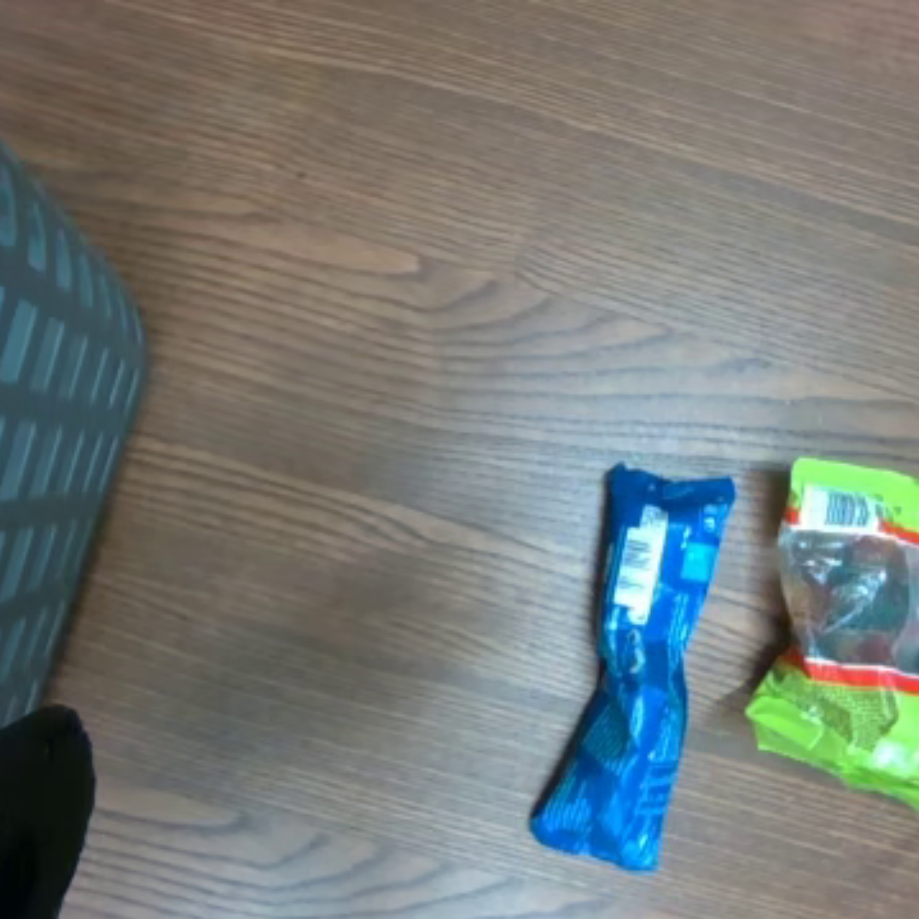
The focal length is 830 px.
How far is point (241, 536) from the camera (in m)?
0.403
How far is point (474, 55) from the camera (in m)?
0.424
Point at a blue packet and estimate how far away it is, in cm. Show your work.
Location: (597, 817)
Opposite edges: (592, 853), (672, 483)
Size in pixels = √((672 − 592)² + (853 − 483)²) = 379 px
True size ≈ 17.9 cm
Depth = focal length × true size / size in pixels = 830 × 17.9 / 379 = 39.2 cm
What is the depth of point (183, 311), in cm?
40.6
